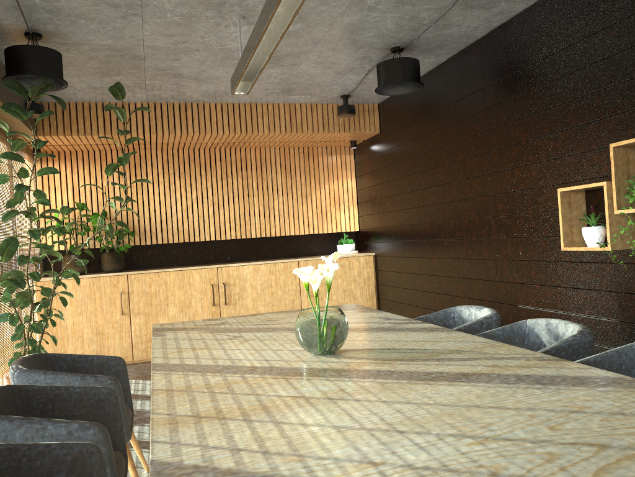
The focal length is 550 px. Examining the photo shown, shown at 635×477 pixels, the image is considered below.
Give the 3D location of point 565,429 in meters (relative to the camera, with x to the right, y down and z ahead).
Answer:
(0.75, 0.58, 1.66)

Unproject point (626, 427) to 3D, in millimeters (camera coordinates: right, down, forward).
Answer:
(922, 565, 1644)

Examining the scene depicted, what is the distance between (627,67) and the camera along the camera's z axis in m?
3.95

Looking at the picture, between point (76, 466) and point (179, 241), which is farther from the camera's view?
point (179, 241)

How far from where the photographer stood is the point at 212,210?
858 cm

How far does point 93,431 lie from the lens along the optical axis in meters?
2.33

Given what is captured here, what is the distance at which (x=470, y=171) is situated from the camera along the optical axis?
5961mm

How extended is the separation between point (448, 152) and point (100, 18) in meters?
3.87

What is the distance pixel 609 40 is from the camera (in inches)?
161

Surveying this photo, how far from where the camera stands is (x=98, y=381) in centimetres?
318

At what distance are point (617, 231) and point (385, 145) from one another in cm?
447

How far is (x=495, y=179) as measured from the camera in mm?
5534

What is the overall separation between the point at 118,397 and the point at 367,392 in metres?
1.73

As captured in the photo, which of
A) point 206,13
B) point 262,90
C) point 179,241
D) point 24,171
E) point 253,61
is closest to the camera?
point 253,61

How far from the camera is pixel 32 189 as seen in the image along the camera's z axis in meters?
7.61

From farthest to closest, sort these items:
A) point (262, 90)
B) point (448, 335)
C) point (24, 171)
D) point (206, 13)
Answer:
point (262, 90) → point (24, 171) → point (206, 13) → point (448, 335)

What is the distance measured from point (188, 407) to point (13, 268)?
17.7ft

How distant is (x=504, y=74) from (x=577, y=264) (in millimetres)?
1976

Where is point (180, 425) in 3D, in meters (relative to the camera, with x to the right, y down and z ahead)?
(-0.48, 0.66, 1.95)

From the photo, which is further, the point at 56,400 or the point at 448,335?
the point at 448,335

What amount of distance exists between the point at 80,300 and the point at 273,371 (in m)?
5.65

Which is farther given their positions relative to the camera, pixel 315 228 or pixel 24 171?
pixel 315 228

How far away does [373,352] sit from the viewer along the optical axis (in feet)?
9.64
